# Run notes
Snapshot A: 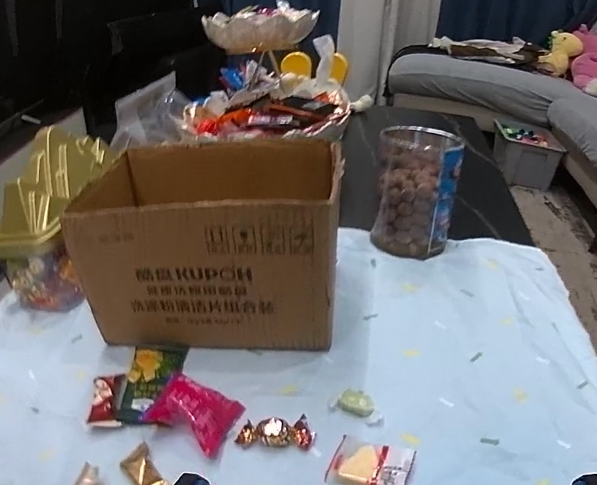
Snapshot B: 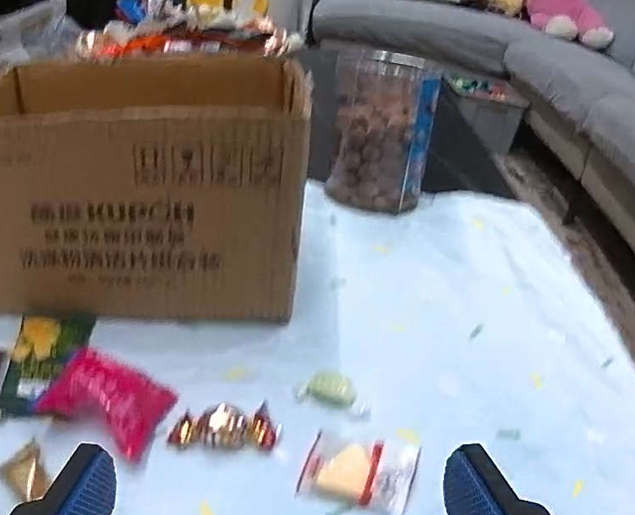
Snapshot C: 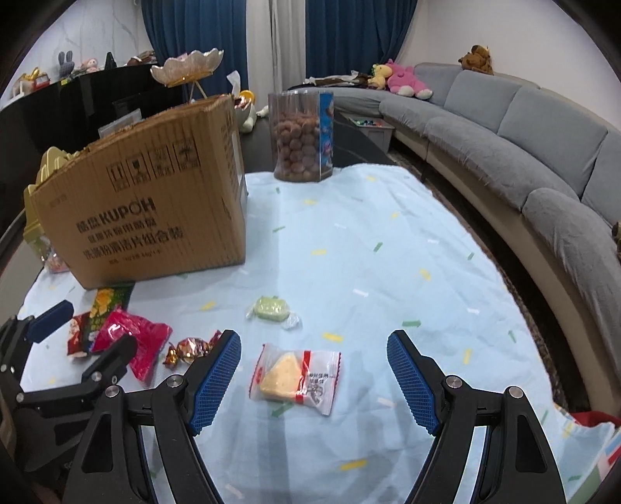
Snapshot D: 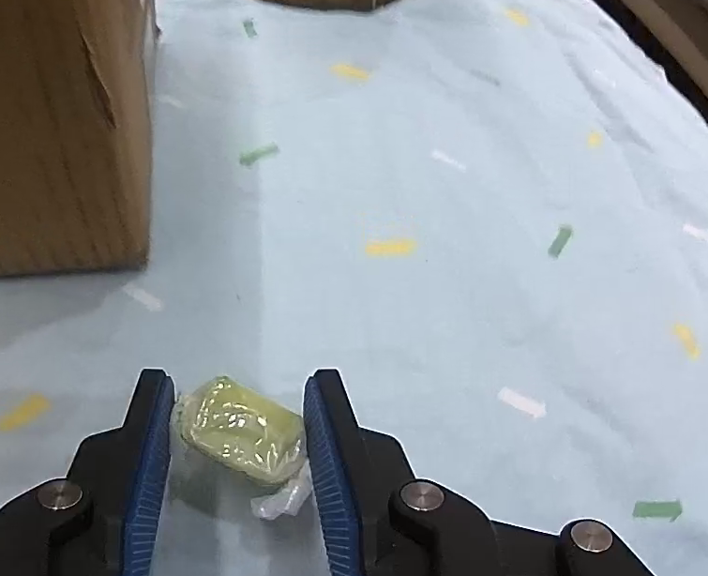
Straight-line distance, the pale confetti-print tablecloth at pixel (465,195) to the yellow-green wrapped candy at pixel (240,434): 11.8 centimetres.
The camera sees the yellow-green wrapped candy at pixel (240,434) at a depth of 12.6 centimetres.
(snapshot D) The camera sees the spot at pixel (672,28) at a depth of 85.0 centimetres.
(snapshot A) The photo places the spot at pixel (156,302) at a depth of 36.6 centimetres.
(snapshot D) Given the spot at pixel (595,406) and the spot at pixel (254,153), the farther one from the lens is the spot at pixel (254,153).
